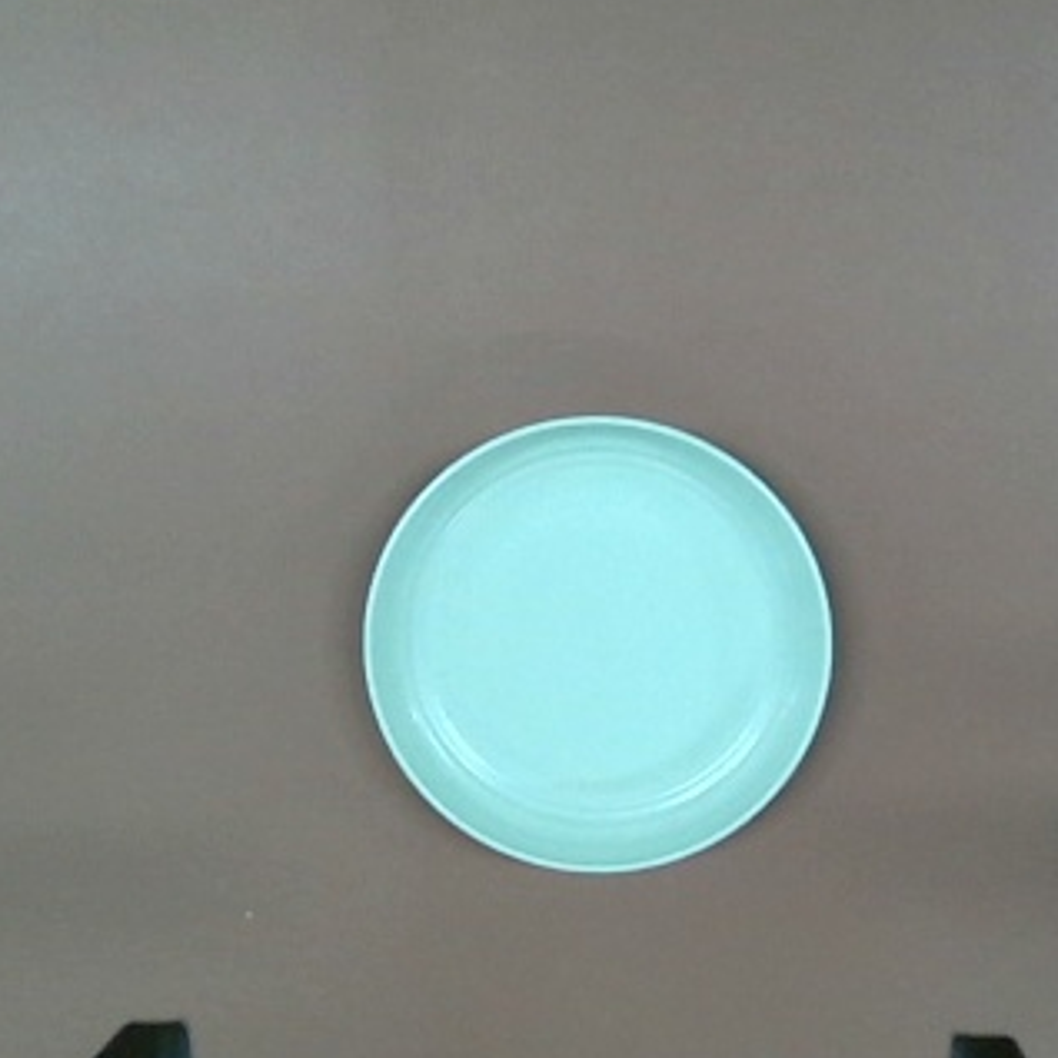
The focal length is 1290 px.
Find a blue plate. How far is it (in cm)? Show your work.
Location: (597, 620)
Endpoints: (364, 645), (830, 645)
Span in pixels = 830 − 364 = 466 px
Real span ≈ 19.9 cm
Distance from the camera = focal length × real span / span in pixels = 1290 × 19.9 / 466 = 55.1 cm
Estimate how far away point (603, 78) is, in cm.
53.1
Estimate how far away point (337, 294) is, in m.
0.545
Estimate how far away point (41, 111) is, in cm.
53.1
